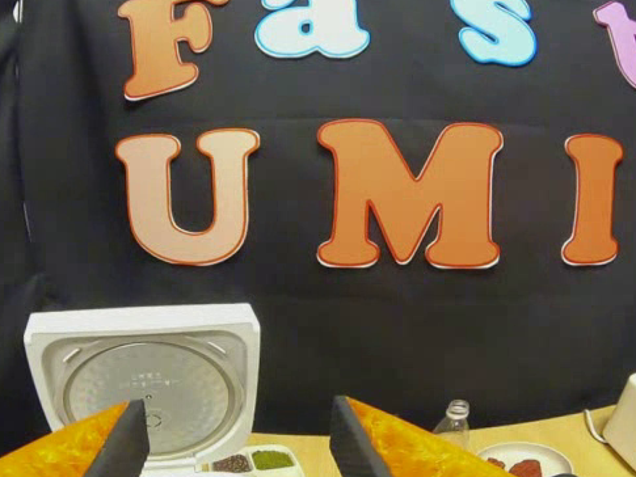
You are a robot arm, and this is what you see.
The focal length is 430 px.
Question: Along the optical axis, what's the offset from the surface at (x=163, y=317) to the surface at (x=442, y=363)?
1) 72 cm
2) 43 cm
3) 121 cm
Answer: 2

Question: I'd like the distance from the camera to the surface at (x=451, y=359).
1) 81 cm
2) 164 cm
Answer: 1

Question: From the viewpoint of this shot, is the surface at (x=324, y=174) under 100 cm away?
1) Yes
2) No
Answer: 1

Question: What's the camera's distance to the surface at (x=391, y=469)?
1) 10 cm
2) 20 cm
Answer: 1

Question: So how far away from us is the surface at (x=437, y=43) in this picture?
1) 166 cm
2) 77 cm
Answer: 2

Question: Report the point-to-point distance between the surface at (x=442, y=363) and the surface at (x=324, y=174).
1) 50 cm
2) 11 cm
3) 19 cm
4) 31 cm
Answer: 1

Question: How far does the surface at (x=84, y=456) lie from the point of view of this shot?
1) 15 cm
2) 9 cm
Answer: 2

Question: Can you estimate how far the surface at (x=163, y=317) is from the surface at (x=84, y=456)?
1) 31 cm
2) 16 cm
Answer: 1

